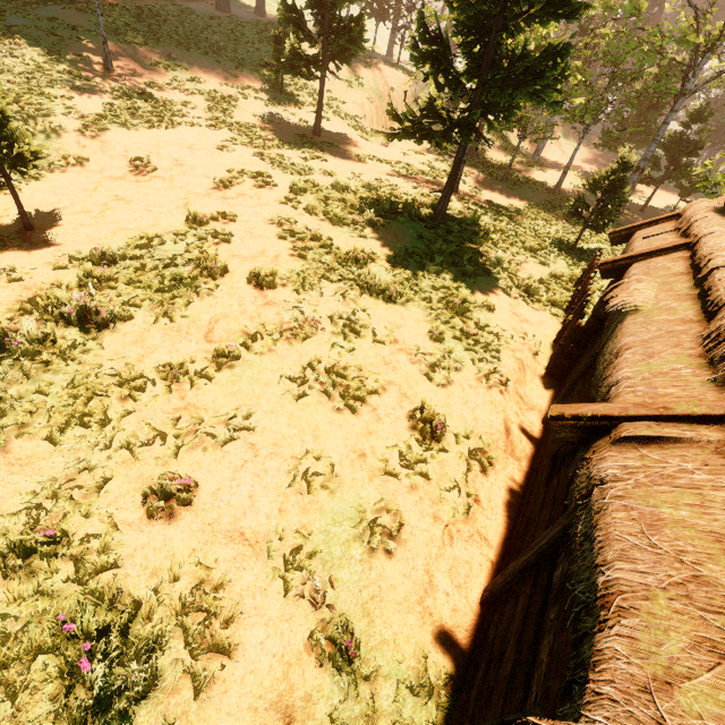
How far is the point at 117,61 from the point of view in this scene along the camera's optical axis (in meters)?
16.9

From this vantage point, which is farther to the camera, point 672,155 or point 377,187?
point 672,155

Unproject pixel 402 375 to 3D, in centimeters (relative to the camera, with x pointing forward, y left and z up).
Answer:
(714, -79, -26)

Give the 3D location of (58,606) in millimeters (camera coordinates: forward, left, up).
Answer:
(3510, 2945, -2364)

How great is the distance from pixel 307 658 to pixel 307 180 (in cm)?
1327

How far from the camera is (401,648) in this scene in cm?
421

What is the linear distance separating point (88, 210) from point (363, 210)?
25.3 ft

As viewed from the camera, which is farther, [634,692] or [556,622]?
[556,622]

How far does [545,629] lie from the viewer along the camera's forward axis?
9.58ft

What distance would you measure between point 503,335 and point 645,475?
23.9ft

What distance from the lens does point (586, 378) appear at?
20.5 feet

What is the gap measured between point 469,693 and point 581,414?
3.23m

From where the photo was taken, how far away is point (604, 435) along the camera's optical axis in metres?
2.62

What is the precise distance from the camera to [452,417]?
6719 mm

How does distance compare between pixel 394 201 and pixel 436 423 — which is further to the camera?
pixel 394 201

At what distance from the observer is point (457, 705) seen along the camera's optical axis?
3877 millimetres

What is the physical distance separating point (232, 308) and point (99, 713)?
19.6 feet

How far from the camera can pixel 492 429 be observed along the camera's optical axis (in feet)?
22.2

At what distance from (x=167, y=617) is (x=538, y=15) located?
12830mm

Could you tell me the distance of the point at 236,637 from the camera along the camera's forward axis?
12.0ft

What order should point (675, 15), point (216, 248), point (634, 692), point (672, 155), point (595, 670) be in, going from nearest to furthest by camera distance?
point (634, 692) < point (595, 670) < point (216, 248) < point (672, 155) < point (675, 15)

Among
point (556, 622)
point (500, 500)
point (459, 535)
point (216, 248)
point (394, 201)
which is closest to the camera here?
point (556, 622)

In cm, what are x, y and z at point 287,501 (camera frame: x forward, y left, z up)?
(482, 100, -184)
